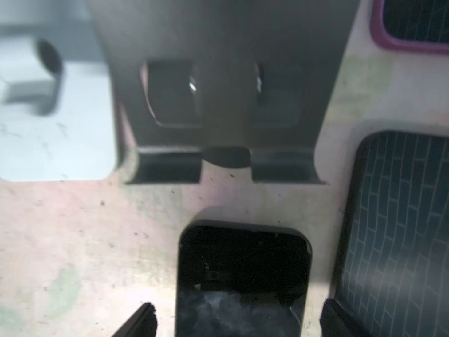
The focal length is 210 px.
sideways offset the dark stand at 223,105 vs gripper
left by 0.2 cm
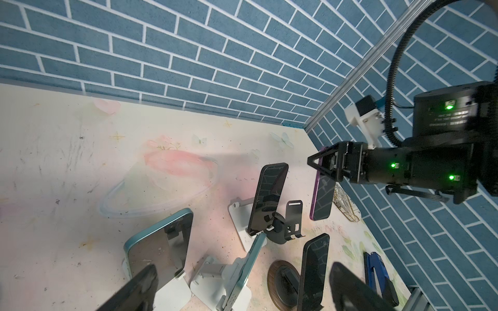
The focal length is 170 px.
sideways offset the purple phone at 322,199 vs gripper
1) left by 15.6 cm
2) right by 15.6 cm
2
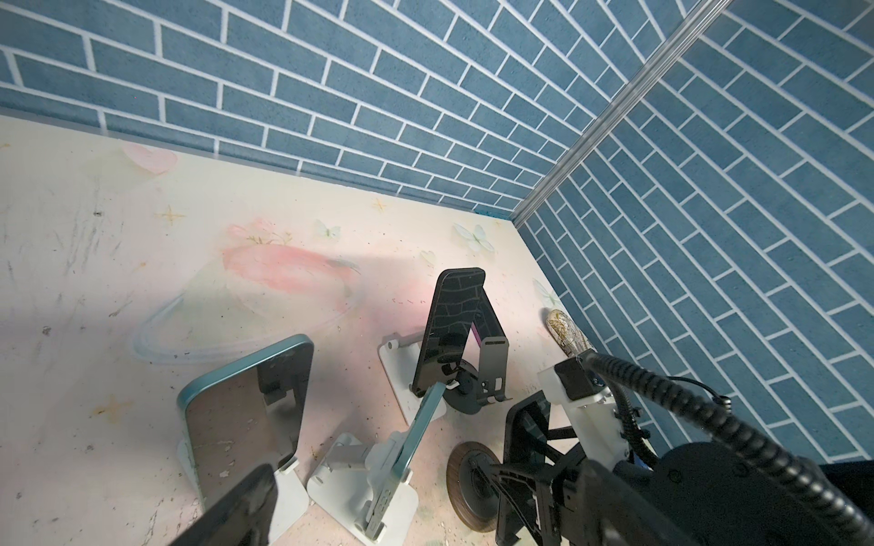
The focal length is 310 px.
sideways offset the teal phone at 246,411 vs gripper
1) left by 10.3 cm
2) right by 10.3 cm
1
